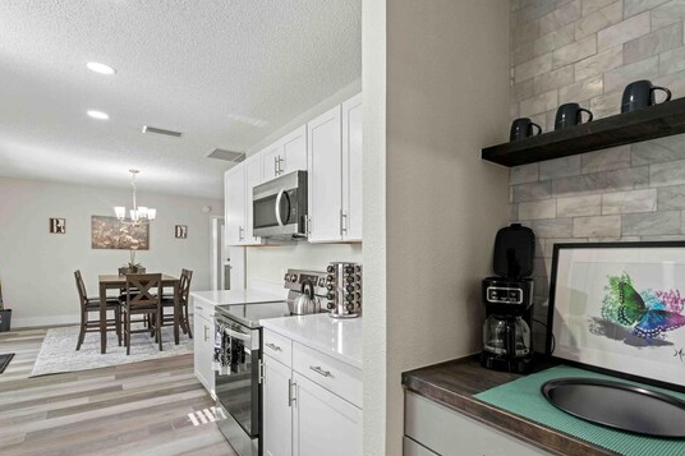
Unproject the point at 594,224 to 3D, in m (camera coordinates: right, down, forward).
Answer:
(0.90, -0.01, 1.27)

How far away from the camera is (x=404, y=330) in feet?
3.98

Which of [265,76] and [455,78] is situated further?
[265,76]

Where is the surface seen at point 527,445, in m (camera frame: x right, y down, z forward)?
(0.45, 0.53, 0.85)

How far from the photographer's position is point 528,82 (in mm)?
1537

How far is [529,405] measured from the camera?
3.02 feet

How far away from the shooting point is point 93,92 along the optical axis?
118 inches

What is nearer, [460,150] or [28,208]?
[460,150]

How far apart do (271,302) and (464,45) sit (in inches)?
94.5

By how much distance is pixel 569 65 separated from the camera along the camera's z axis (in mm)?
1396

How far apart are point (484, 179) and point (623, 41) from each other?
0.63 metres

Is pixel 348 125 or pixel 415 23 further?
pixel 348 125

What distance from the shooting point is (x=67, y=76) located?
274 cm

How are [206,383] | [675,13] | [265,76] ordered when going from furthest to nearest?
[206,383] → [265,76] → [675,13]

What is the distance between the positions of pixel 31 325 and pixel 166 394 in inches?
189

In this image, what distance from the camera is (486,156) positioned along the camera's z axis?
56.8 inches

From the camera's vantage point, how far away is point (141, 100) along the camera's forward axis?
313cm

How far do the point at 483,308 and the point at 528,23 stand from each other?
47.9 inches

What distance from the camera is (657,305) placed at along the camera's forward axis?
3.52 ft

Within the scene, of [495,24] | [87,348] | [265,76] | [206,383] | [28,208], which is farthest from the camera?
[28,208]

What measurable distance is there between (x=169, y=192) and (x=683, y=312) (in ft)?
26.5

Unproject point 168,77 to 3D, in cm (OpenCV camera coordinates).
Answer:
(-122, -105, 271)

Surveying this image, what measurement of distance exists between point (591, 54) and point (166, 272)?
26.4 feet
